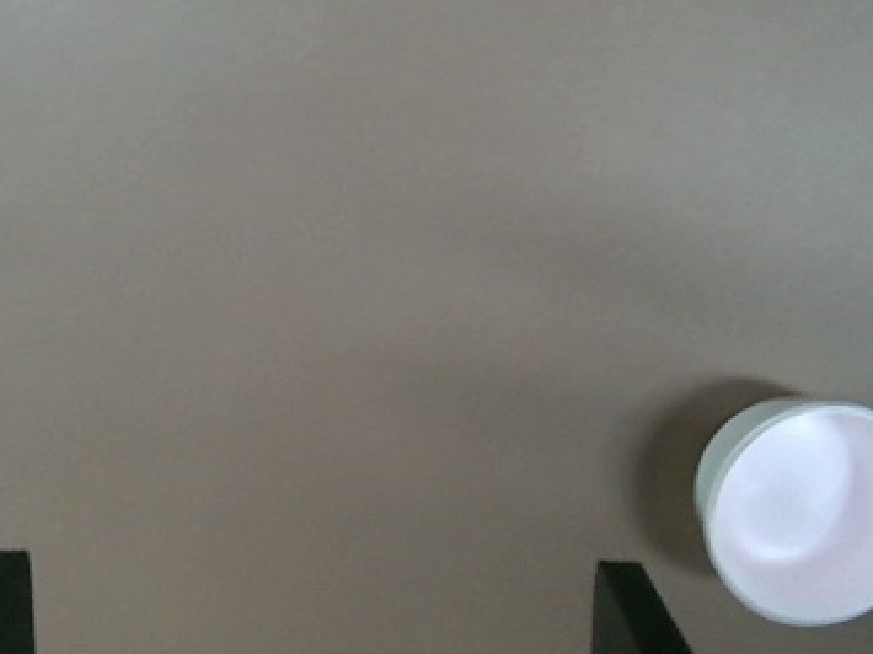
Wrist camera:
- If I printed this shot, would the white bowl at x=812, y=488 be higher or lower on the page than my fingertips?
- higher
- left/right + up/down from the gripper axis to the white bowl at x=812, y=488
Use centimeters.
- 25.0cm right and 9.7cm down
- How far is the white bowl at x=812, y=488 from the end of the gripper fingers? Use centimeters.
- 44.0cm
